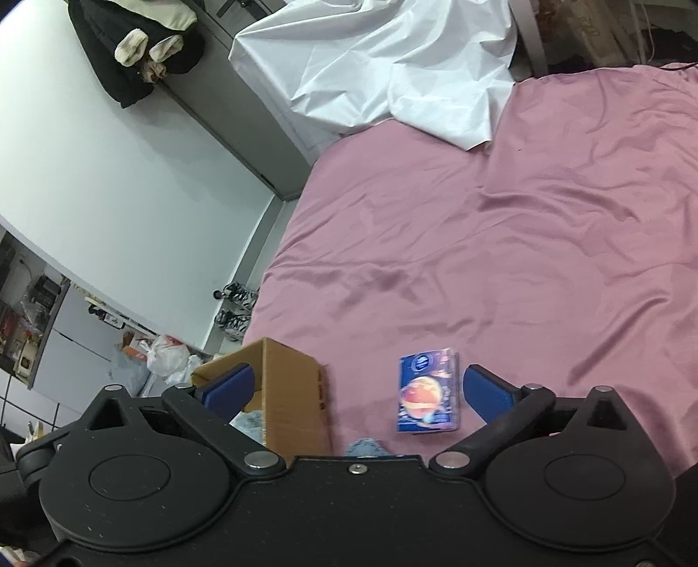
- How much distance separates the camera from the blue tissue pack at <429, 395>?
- roughly 257 mm
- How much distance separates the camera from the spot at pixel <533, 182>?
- roughly 314 mm
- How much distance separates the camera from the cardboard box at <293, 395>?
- roughly 299 mm
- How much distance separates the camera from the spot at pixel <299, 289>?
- roughly 464 mm
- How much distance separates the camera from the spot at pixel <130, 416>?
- roughly 62 mm
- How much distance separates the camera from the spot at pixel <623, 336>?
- roughly 185 mm
